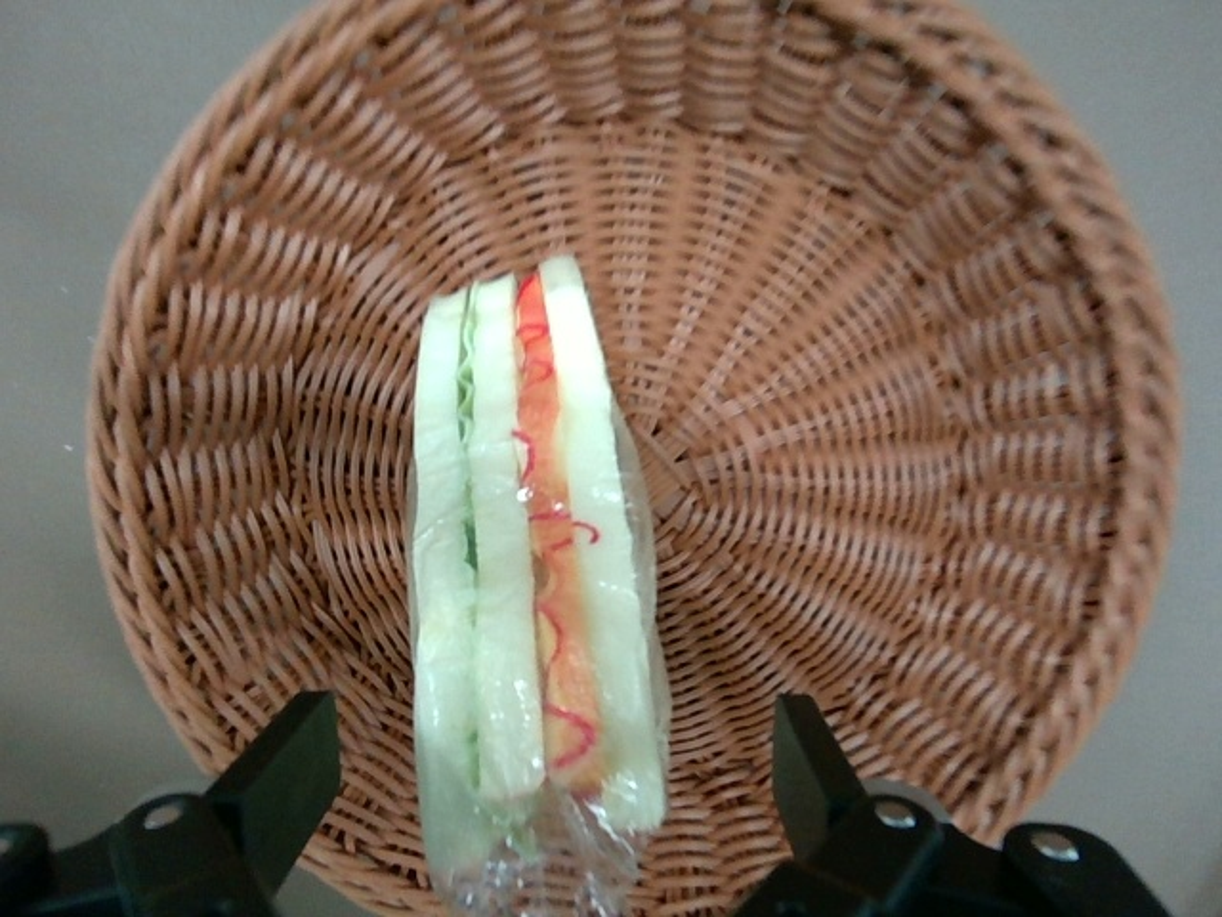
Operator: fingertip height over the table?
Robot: The tips are 9.9 cm up.
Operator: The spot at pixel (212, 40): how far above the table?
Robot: Its height is 0.0 cm.
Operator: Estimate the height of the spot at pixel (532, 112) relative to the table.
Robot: Its height is 1.8 cm.
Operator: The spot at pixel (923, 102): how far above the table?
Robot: It's 4.8 cm up.
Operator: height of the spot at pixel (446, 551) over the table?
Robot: Its height is 9.1 cm.
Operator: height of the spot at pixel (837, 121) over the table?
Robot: Its height is 3.1 cm.
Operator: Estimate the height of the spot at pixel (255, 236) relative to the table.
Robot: It's 3.8 cm up.
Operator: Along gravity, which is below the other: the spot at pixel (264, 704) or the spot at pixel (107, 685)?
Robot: It's the spot at pixel (107, 685).
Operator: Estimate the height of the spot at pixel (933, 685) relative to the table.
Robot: It's 2.8 cm up.
